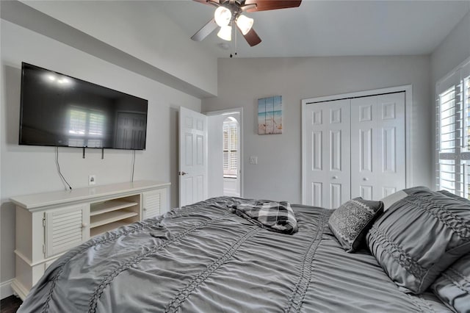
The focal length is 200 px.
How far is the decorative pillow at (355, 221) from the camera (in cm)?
108.6
